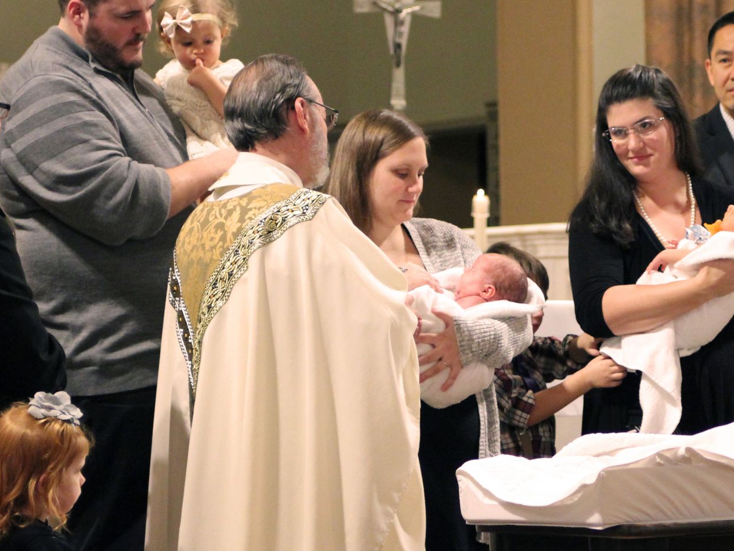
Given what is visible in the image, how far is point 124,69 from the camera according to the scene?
25.2 ft

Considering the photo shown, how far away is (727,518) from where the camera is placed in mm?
6727

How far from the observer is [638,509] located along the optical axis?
21.5 ft

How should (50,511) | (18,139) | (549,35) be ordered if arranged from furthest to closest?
(549,35), (18,139), (50,511)

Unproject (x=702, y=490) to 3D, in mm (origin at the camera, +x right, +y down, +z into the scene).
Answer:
(726, 464, 6701)

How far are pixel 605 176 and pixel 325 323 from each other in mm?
1482

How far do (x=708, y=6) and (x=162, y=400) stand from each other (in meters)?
9.76

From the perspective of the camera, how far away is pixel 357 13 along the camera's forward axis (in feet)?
86.2

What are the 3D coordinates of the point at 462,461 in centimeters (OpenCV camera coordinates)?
(23, 45, 759)

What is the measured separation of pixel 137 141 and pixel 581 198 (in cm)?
123

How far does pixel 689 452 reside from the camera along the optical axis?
6.66 metres

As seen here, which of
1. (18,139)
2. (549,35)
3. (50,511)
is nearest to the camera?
(50,511)

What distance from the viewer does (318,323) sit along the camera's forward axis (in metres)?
6.73

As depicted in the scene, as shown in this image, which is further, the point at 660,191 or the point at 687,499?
the point at 660,191

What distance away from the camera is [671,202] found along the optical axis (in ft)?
26.4

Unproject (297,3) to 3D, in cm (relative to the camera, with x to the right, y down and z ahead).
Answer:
(-58, -228, 2613)

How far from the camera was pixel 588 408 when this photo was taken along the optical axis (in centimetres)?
809

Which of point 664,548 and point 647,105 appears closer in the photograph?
point 664,548

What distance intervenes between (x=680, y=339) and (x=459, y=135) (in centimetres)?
1819

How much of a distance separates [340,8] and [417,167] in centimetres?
1897

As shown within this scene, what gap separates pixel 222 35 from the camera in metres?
8.56

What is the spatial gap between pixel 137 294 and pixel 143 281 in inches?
1.4

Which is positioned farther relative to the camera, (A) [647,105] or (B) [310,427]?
(A) [647,105]
